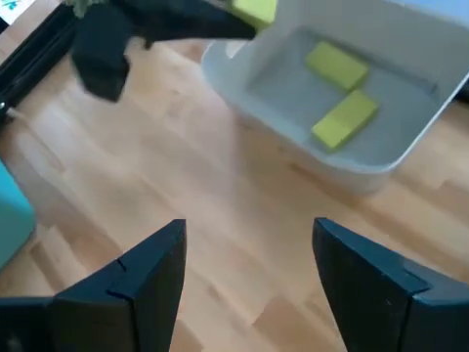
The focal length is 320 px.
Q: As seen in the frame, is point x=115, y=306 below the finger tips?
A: Yes
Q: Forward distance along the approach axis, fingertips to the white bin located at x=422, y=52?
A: Around 200 mm
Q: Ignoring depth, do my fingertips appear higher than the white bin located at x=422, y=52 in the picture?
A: No
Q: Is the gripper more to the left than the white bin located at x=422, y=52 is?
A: Yes
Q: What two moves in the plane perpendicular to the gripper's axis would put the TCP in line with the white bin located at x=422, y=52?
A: Right 163 mm; up 61 mm
